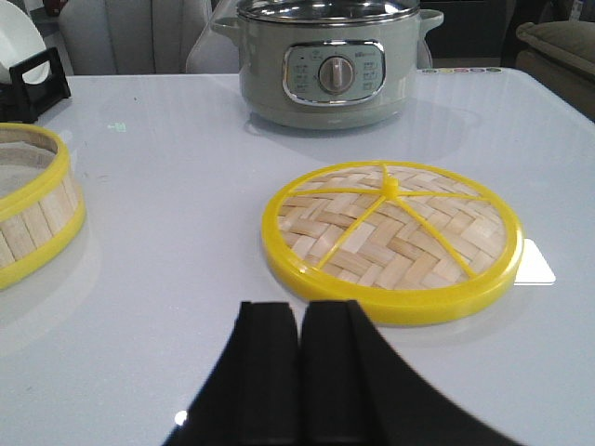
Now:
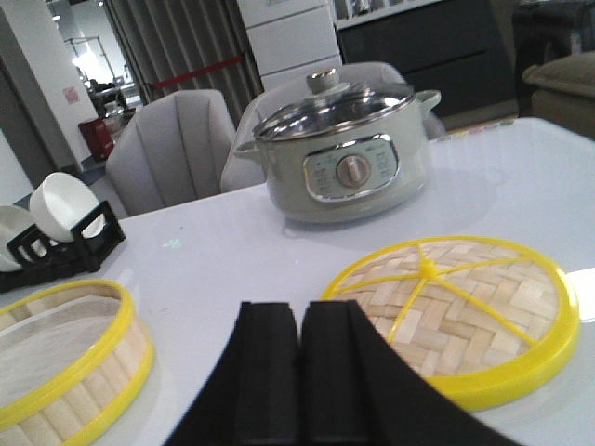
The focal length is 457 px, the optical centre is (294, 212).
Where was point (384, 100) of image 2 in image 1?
[385, 6]
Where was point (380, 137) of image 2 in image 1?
[373, 43]
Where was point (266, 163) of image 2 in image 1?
[244, 46]
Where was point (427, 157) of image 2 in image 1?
[410, 84]
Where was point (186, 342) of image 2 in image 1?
[122, 212]
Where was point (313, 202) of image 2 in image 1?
[286, 100]
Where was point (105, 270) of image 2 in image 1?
[42, 124]
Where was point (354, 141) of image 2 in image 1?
[345, 42]
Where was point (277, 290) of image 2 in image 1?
[229, 181]
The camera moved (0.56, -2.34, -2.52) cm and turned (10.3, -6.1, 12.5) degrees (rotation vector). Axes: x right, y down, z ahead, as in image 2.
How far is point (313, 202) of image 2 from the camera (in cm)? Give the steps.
Same point in image 1: (286, 100)
Lens distortion: small
Without the rotation = (286, 100) rotated by (-10.3, 6.1, -12.5) degrees = (319, 183)
Disparity in y = 183 - 202 = -19 px
Pixels from centre = 183 - 212 = -29 px
Depth = (focal length * move down - pixels from centre * move ahead) / disparity = (457 * (-2.34) - (-29) * (-2.52)) / (-19) = (-1069.38 - 73.08) / (-19) = -1142.46 / (-19) = 60.1 cm
